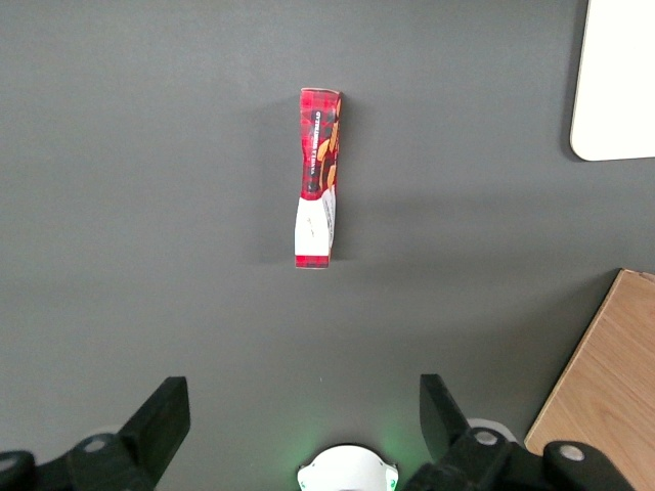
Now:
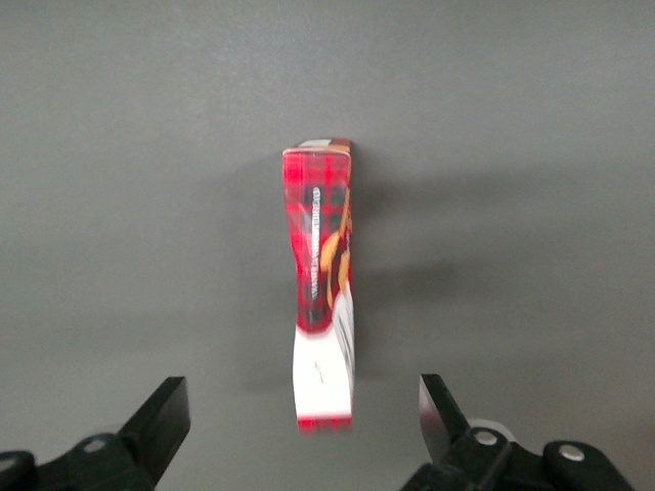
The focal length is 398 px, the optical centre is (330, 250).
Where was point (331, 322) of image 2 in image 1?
[320, 197]
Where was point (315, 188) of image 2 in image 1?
[318, 112]
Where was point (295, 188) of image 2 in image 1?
[306, 111]
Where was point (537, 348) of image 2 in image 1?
[457, 245]
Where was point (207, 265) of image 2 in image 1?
[241, 169]
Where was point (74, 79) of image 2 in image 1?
[168, 37]
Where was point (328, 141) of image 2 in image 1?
[327, 88]
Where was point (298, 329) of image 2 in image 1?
[301, 198]
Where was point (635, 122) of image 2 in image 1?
[523, 94]
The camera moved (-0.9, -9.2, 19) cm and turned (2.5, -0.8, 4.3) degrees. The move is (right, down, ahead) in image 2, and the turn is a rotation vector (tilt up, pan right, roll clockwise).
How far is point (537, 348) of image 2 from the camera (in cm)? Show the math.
In image 1: (457, 245)
Lens distortion: small
Corrected for the turn = (457, 245) rotated by (-2.5, 0.8, -4.3) degrees = (463, 253)
Shift in y = 253 - 348 = -95 px
Pixels from centre = 253 - 250 = 3 px
Depth = (focal length × move down - pixels from centre × move ahead) / shift = (398 × (-9.2) - 3 × 19) / (-95) = (-3661.6 - 57) / (-95) = -3718.6 / (-95) = 39.1 cm
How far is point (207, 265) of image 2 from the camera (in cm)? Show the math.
In image 1: (241, 169)
Lens distortion: small
Corrected for the turn = (241, 169) rotated by (-2.5, 0.8, -4.3) degrees = (242, 194)
Shift in y = 194 - 265 = -71 px
Pixels from centre = 194 - 250 = -56 px
Depth = (focal length × move down - pixels from centre × move ahead) / shift = (398 × (-9.2) - (-56) × 19) / (-71) = (-3661.6 - (-1064)) / (-71) = -2597.6 / (-71) = 36.6 cm
